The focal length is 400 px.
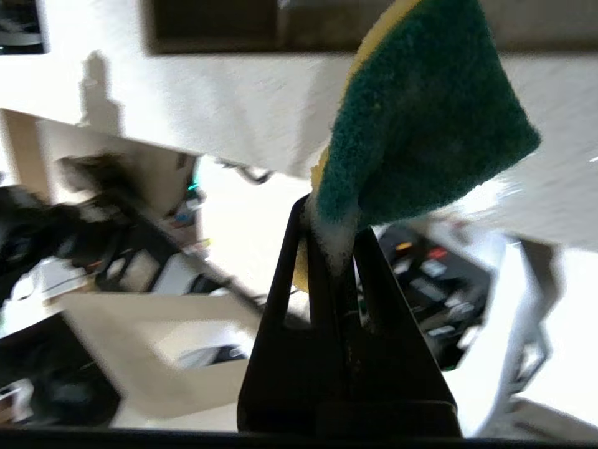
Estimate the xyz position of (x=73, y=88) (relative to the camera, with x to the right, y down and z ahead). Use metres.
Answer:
(-0.344, -0.206, 0.596)

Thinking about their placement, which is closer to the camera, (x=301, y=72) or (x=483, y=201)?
(x=483, y=201)

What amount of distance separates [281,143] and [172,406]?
221 millimetres

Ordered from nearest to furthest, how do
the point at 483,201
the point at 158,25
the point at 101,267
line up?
the point at 483,201
the point at 158,25
the point at 101,267

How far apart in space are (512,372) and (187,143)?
2.875 feet

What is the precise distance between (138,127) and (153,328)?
0.275 meters

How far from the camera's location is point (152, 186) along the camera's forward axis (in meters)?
2.102

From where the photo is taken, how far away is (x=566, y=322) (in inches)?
34.03

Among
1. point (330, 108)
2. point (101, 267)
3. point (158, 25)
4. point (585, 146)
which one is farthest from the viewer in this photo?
point (101, 267)

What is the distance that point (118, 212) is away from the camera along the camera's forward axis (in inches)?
24.58

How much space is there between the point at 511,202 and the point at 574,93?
0.215 ft

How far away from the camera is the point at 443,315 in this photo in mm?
988

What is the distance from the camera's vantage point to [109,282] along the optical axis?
0.616 meters

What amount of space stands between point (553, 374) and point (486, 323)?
19.0 centimetres

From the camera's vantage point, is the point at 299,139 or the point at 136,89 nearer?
the point at 299,139

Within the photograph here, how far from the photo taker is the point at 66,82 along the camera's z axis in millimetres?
604

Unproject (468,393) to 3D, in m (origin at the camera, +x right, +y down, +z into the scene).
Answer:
(0.410, 0.409, 0.974)

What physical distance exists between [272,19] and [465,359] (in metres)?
0.846

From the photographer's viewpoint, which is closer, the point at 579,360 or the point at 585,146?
the point at 585,146

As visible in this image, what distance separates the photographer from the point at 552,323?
0.878 meters

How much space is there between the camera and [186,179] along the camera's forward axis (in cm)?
194.5

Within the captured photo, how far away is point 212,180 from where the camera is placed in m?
1.851

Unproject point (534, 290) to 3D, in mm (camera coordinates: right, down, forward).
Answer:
(483, 136, 832)
